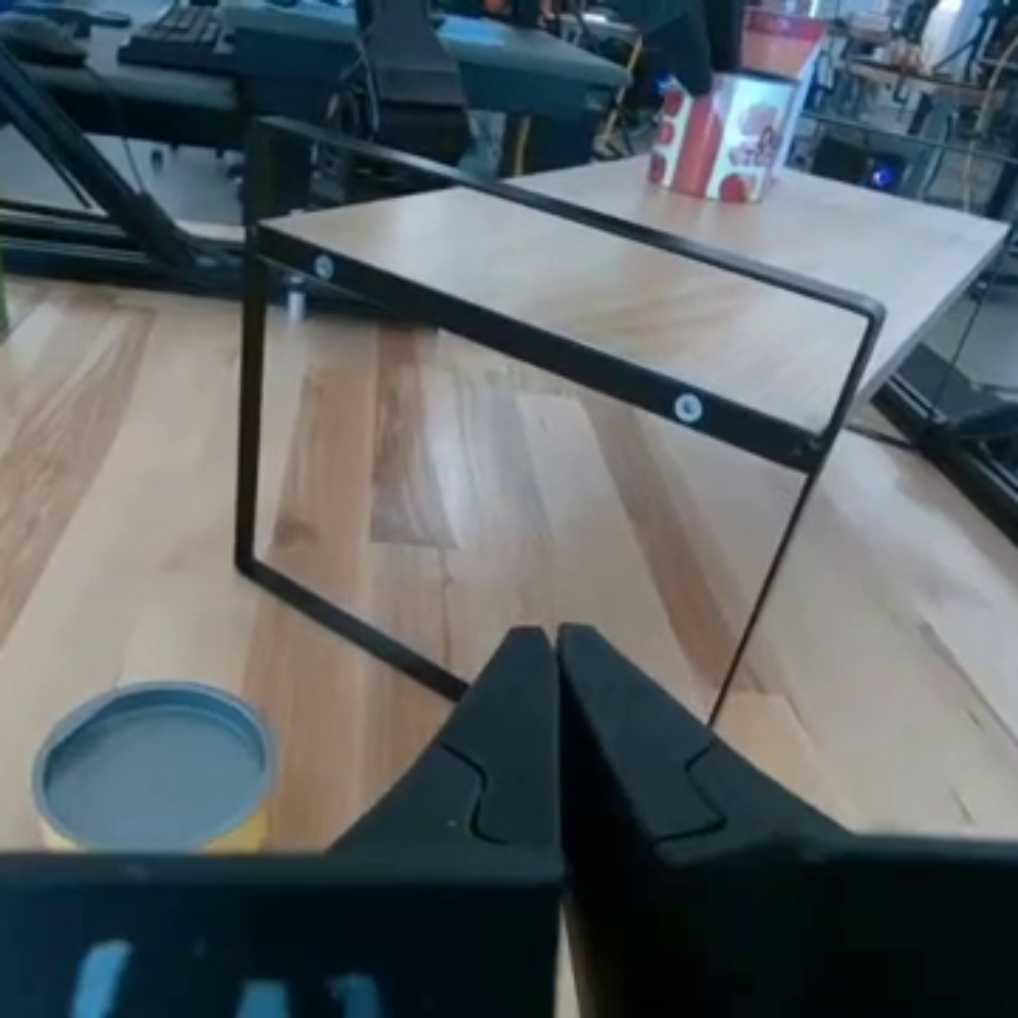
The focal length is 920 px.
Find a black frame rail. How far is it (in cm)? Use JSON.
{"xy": [798, 448], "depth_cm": 23.3}
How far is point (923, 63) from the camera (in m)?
3.57
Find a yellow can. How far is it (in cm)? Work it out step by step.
Pixel: (151, 779)
Edges: (35, 767), (272, 767)
Size in pixels = 272 - 35 = 237 px
Real size ≈ 6.4 cm
Depth = focal length * real size / size in pixels = 920 * 6.4 / 237 = 24.8 cm
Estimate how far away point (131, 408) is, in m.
0.50
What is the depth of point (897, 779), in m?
0.34
